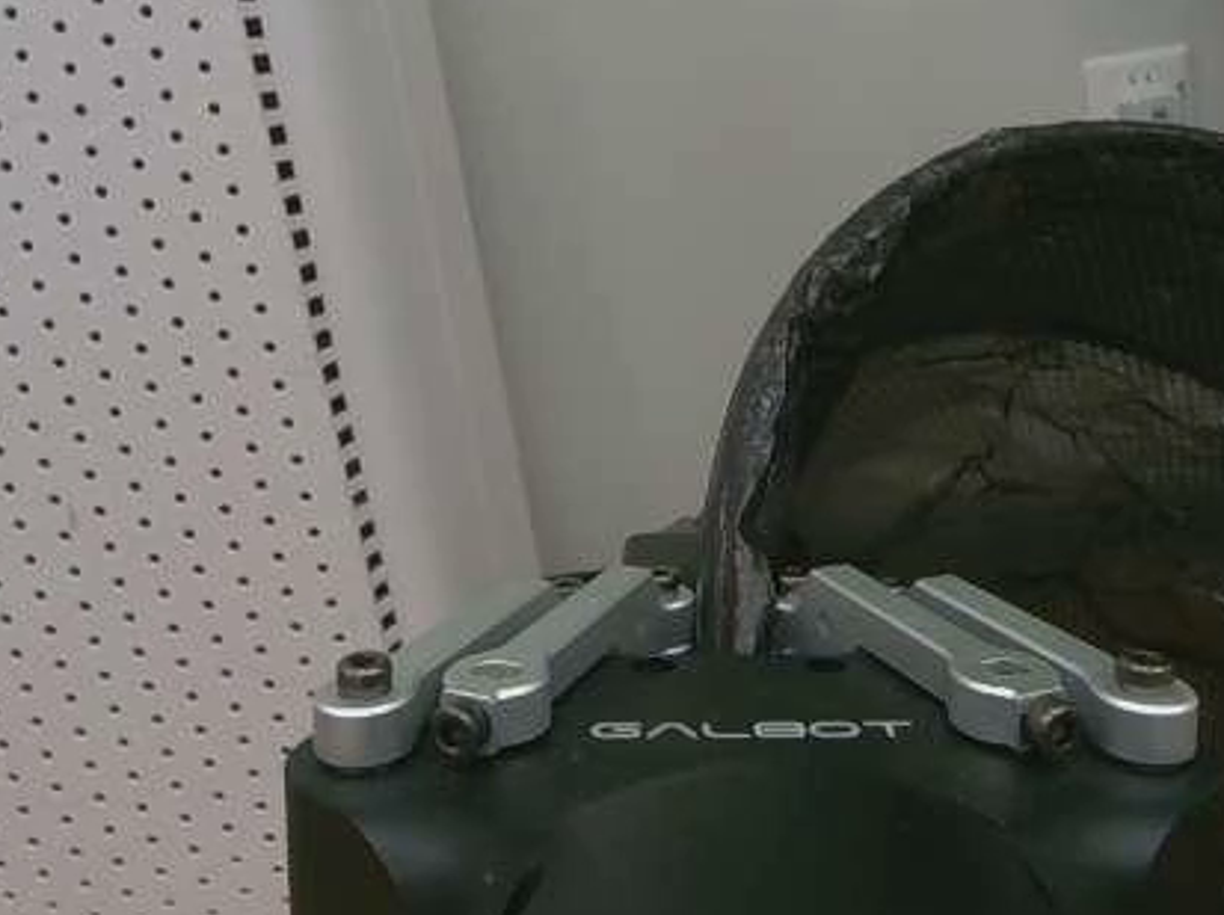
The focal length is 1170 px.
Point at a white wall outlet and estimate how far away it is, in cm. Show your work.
Location: (1133, 84)
Edges: (1085, 94), (1188, 83)
Size in pixels = sqrt((1188 - 1085)^2 + (94 - 83)^2) = 104 px
True size ≈ 8.1 cm
Distance from the camera = focal length * true size / size in pixels = 1170 * 8.1 / 104 = 91.1 cm
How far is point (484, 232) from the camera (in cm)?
97.5
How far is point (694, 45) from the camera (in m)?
0.941
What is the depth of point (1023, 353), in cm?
28.1
